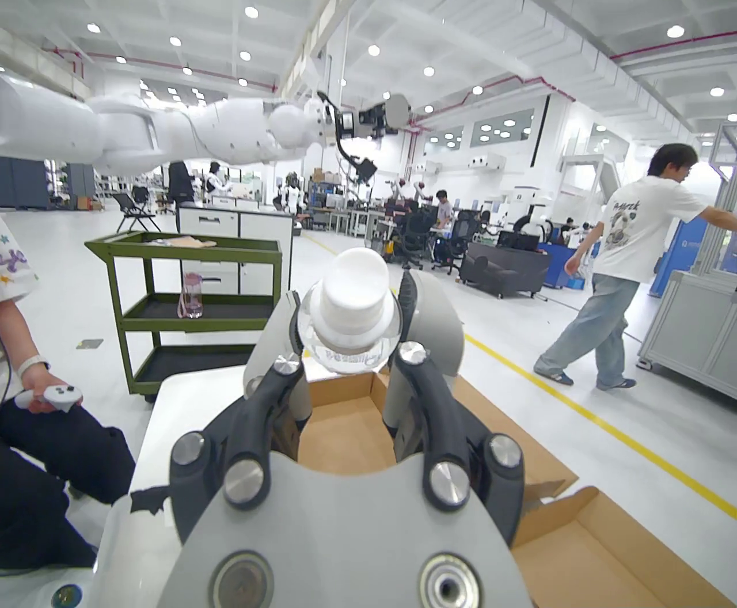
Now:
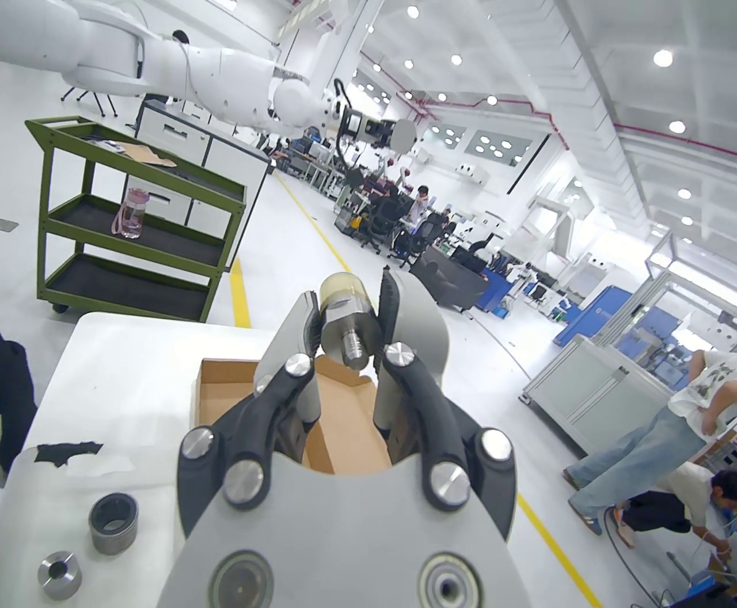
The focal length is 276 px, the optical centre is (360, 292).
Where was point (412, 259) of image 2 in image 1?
[458, 262]
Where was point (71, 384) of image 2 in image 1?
[160, 441]
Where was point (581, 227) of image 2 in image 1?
[624, 168]
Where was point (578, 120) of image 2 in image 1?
[571, 67]
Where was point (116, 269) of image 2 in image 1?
[192, 352]
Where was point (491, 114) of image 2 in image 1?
[482, 103]
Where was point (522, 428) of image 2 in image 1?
[652, 399]
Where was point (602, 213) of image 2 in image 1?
[641, 146]
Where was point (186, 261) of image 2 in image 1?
[246, 322]
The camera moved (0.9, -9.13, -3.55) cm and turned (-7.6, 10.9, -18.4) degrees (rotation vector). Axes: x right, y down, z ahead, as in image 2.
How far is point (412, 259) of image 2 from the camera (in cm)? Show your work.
Match in image 1: (458, 262)
Lens distortion: small
With the camera's turn undone = (458, 262) rotated by (7.6, -10.9, 18.4) degrees = (414, 251)
Shift in y = 251 - 259 = -8 px, too small to triangulate
Depth by eye ≈ 460.9 cm
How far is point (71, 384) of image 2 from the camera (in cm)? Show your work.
Match in image 1: (160, 441)
Lens distortion: too large to triangulate
Depth by eye ≈ 43.9 cm
